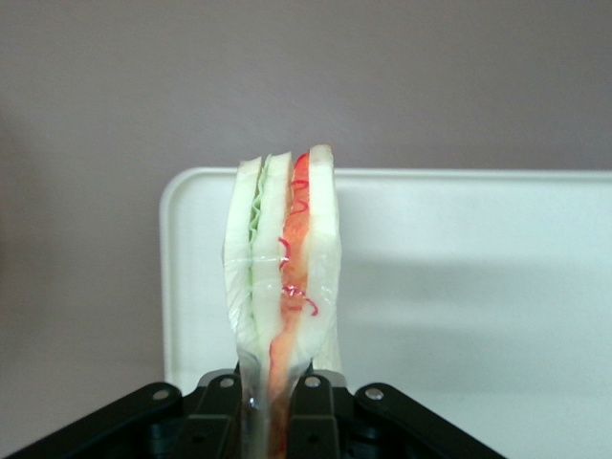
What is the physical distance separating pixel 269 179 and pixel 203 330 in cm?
17.9

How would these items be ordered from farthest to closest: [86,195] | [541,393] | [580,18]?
1. [86,195]
2. [541,393]
3. [580,18]

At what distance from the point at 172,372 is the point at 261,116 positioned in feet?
0.713

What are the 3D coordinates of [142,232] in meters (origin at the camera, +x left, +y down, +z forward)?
(0.134, -0.001, 0.298)

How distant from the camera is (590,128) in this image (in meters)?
0.258

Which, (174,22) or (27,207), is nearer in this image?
(174,22)

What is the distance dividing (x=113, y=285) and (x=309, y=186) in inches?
8.86

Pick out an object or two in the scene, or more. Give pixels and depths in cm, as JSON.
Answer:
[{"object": "sandwich", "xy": [287, 268], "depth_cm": 14.2}, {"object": "tray", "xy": [478, 277], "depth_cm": 27.3}]

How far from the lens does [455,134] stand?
0.267 m

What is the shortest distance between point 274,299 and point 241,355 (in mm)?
23

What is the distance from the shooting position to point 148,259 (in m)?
0.299

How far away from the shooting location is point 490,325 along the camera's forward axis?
0.903 feet

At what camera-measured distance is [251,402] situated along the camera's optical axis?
124mm

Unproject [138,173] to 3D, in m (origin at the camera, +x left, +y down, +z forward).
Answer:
(0.135, -0.048, 0.293)

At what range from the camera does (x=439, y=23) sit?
262 mm

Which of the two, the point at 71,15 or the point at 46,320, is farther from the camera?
the point at 46,320

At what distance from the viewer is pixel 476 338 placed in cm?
27.7

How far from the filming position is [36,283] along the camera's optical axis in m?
0.310
